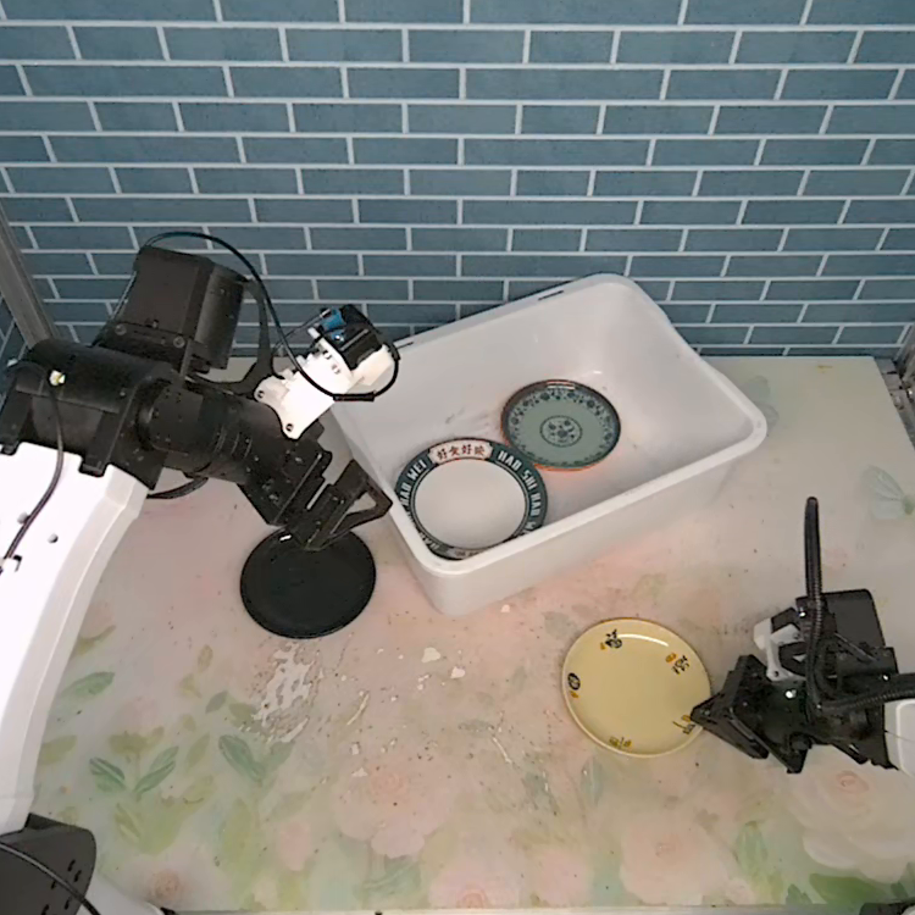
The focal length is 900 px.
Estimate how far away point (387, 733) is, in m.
0.903
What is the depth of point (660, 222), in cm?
109.6
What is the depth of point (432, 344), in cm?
105.4
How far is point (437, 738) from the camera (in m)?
0.901
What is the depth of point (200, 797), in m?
0.863
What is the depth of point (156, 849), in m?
0.830
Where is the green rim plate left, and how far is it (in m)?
(466, 499), 1.068 m
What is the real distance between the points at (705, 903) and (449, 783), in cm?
25.4
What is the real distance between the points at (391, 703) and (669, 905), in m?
0.321
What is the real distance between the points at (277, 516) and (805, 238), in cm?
81.9
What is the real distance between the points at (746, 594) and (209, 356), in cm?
70.9
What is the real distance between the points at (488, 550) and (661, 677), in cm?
24.3
